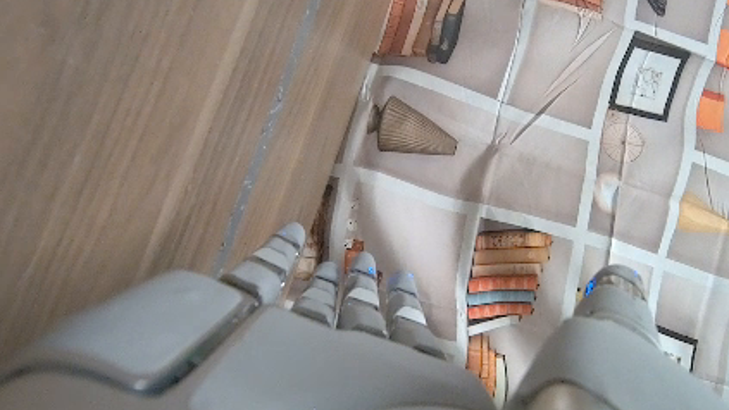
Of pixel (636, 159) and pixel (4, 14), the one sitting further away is pixel (636, 159).
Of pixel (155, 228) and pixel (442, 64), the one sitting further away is pixel (442, 64).
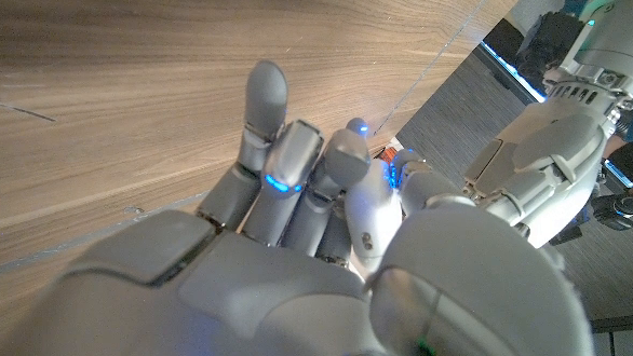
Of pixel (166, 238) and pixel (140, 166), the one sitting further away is pixel (140, 166).
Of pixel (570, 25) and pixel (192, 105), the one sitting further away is pixel (192, 105).
